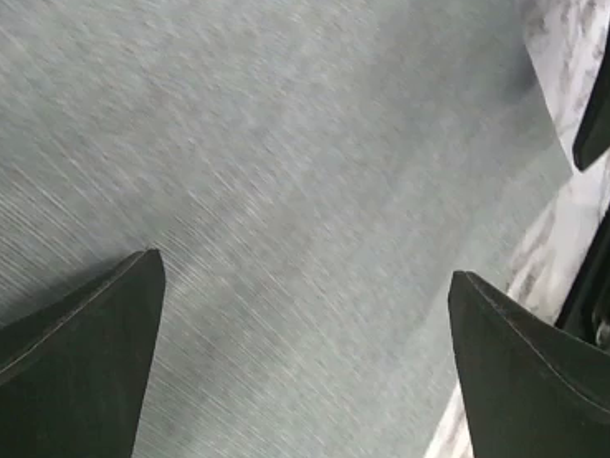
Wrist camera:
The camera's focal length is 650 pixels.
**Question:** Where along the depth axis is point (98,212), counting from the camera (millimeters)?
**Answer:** 148 millimeters.

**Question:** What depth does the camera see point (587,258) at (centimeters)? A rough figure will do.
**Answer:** 45 centimeters.

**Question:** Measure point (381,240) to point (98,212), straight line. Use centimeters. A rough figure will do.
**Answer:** 12 centimeters.

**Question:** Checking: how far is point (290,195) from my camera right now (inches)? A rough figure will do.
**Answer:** 8 inches.

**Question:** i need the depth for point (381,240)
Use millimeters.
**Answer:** 236 millimeters.

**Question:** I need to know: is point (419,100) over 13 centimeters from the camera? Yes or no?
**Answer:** Yes.

